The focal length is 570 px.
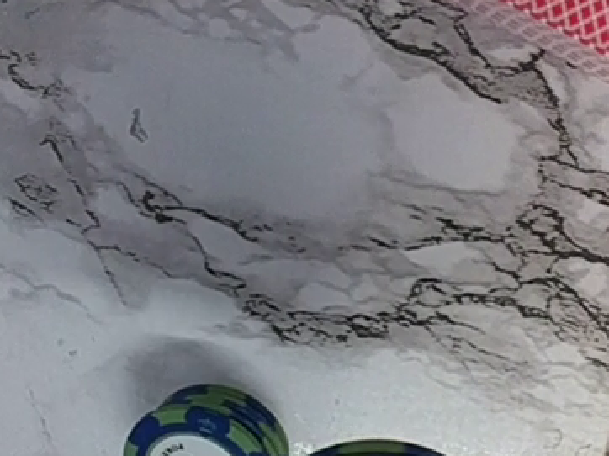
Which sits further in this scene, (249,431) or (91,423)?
(91,423)

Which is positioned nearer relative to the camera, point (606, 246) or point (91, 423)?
point (606, 246)

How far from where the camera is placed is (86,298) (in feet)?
0.48

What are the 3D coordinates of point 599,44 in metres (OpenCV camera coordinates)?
(0.061, -0.039, 0.103)

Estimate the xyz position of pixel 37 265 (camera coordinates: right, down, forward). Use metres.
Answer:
(-0.074, 0.010, 0.147)

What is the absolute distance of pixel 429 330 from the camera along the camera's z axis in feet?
0.44

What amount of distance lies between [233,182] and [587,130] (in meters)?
0.09

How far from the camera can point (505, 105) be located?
4.89 inches

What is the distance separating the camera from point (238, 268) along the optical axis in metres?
0.14

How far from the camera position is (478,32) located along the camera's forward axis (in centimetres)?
12.2

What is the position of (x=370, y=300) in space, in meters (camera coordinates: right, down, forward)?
(0.016, 0.017, 0.136)

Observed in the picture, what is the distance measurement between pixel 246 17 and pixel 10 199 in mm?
81

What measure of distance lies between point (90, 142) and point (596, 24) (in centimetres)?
12.3

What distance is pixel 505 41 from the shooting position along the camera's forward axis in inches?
4.79

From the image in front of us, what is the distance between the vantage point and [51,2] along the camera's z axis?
0.443 feet

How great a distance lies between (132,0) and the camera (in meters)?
0.13

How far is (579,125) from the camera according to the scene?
0.12 m

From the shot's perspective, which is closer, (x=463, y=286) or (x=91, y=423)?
(x=463, y=286)

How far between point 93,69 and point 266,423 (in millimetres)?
100

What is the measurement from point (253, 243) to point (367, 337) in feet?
0.12

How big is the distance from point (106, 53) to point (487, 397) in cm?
13.1
